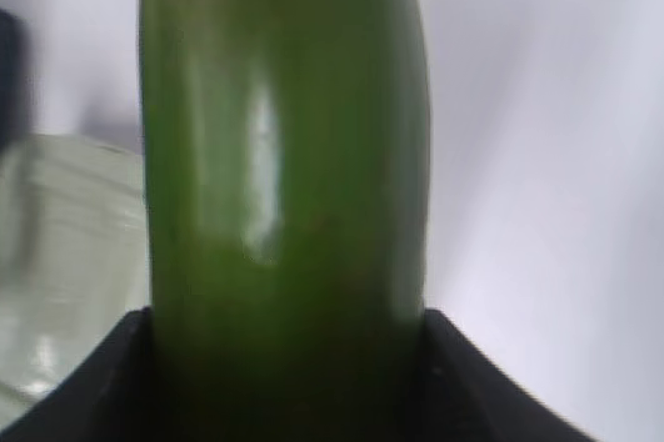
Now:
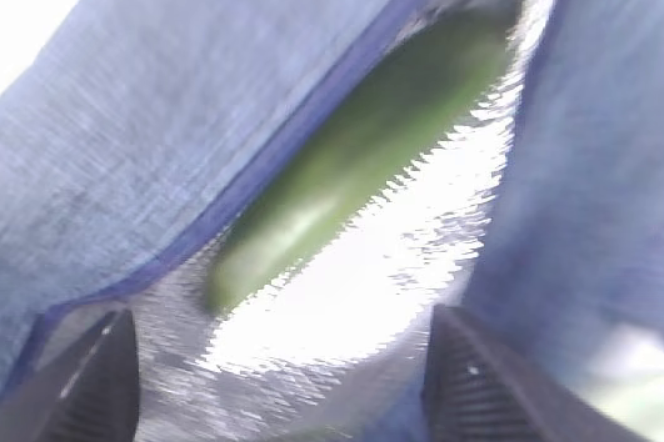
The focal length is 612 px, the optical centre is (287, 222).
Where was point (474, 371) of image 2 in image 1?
on the gripper
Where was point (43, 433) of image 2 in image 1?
on the gripper
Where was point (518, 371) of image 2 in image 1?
on the gripper
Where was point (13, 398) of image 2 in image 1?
on the gripper
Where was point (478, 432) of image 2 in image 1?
on the gripper
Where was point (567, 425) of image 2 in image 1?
on the gripper
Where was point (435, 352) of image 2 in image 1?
on the gripper
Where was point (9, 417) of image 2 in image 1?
on the gripper
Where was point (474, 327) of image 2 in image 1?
on the gripper
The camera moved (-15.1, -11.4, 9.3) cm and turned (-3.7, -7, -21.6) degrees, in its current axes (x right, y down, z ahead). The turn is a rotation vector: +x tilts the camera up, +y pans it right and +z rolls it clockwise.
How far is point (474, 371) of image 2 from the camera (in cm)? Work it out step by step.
In image 1: it moves with the camera, so can't triangulate
Estimated depth ≈ 9.6 cm
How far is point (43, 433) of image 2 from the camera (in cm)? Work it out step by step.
In image 1: it moves with the camera, so can't triangulate
Estimated depth ≈ 7.7 cm
